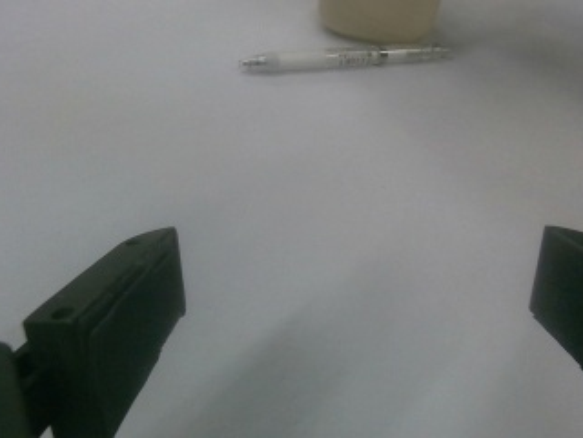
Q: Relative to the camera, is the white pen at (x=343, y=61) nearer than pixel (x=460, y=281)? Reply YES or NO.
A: NO
